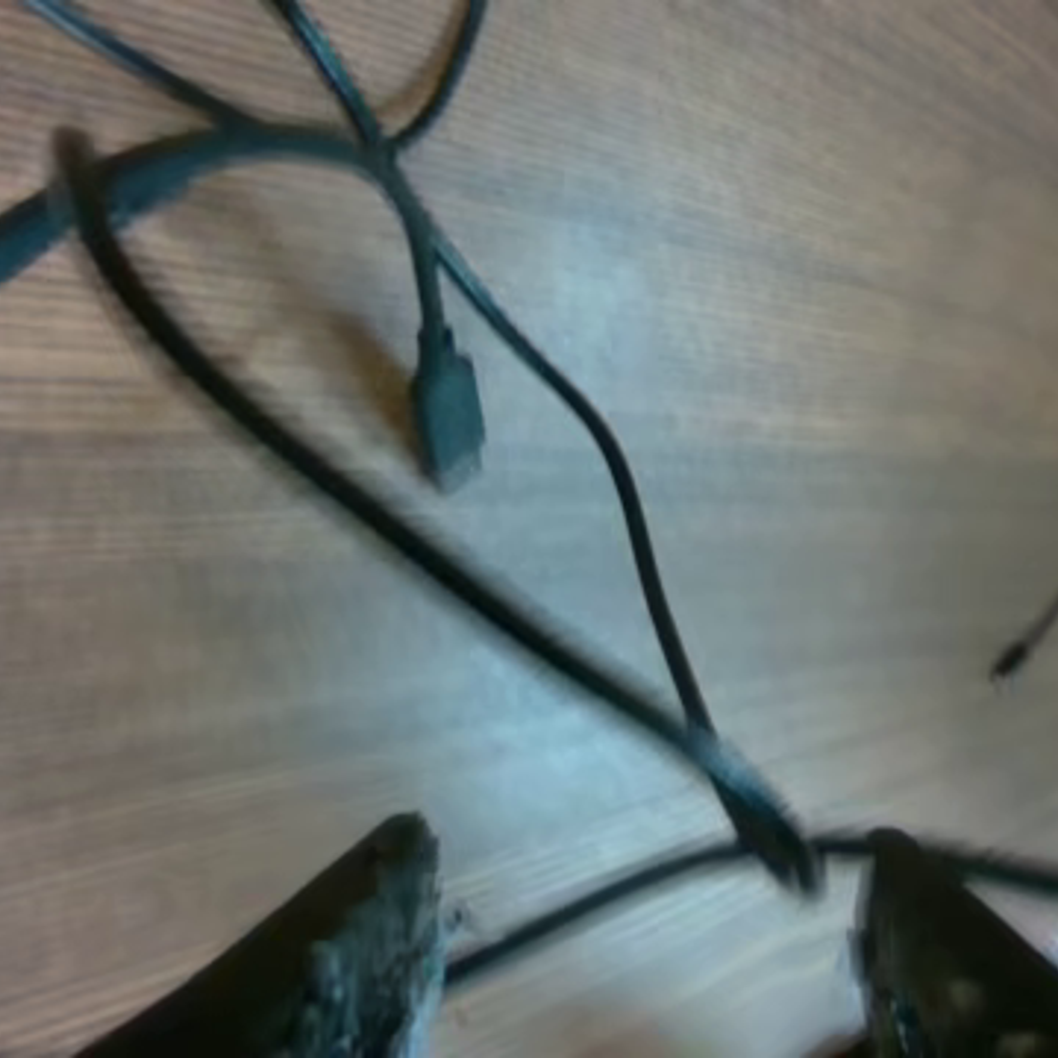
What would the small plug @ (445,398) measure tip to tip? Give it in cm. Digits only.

3.1

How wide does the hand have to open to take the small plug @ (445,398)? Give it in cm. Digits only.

1.6

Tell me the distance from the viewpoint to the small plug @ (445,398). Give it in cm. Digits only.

21.1

